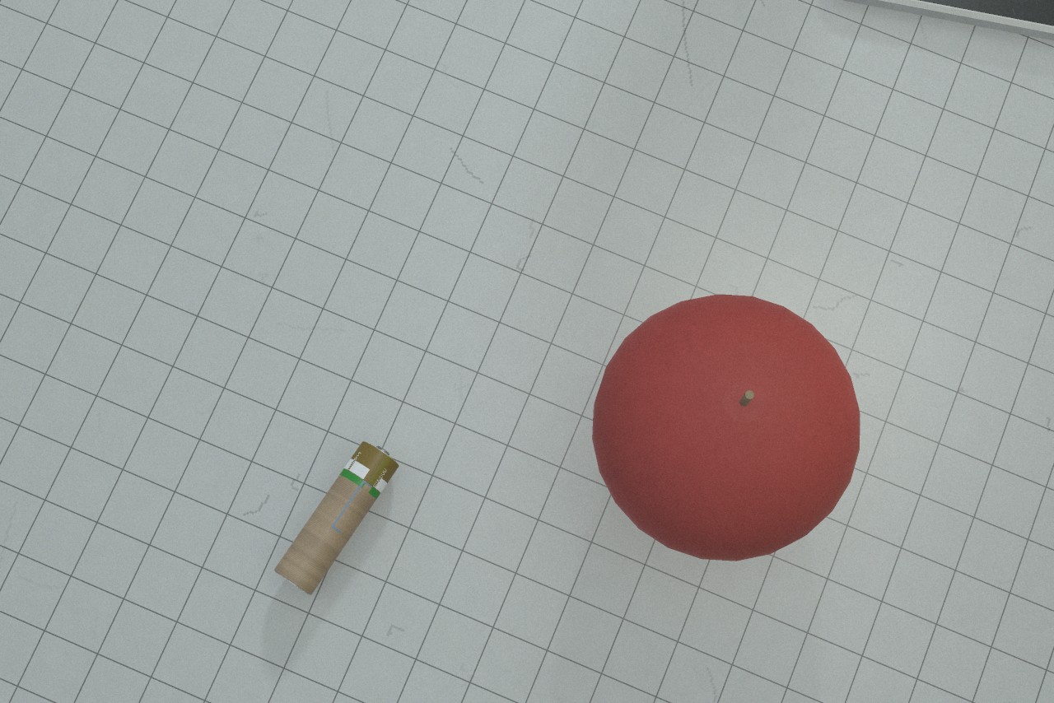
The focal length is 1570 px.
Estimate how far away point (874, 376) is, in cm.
52.4
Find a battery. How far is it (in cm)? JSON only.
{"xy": [337, 517], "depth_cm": 49.5}
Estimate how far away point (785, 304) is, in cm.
52.9
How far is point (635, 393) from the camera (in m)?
0.456
